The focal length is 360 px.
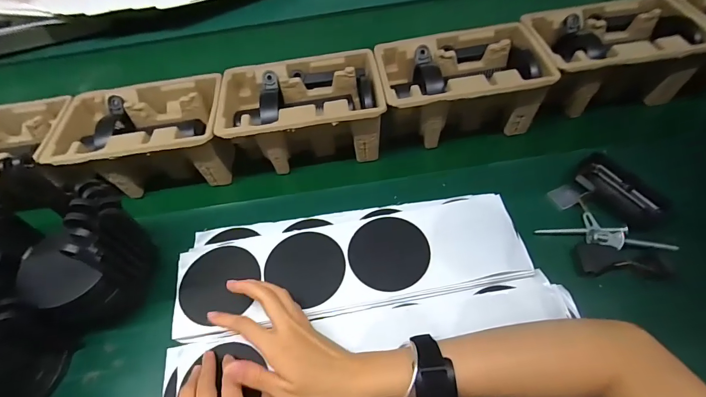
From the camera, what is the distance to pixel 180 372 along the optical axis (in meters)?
0.382

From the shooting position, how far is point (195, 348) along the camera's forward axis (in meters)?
0.400

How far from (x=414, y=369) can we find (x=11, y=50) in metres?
1.104

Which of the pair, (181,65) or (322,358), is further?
(181,65)

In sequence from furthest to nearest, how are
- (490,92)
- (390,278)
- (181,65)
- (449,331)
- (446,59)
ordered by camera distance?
(181,65) → (446,59) → (490,92) → (390,278) → (449,331)

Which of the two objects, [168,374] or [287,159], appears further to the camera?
[287,159]

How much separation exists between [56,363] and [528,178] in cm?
62.0

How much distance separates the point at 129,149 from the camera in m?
0.469

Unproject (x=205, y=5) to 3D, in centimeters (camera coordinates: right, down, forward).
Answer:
(-34.9, -45.6, 86.0)

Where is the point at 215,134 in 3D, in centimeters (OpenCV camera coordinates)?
(-17.7, -8.2, 46.8)

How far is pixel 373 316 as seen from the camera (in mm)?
398

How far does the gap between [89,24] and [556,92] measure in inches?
37.52

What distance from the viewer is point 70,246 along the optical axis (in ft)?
1.044

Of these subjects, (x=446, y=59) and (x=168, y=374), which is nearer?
(x=168, y=374)

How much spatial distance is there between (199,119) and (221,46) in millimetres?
626

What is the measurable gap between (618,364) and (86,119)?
0.709m

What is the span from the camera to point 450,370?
12.30 inches

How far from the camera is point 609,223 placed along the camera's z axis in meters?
0.424

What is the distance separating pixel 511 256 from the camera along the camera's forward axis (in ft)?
1.357

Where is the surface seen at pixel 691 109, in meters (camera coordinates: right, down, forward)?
(0.570, -0.150, 0.613)

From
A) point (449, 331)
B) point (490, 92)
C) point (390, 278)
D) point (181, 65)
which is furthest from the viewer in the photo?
point (181, 65)

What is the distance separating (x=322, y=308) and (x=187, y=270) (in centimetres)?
17.6

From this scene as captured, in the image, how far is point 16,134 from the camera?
22.26 inches
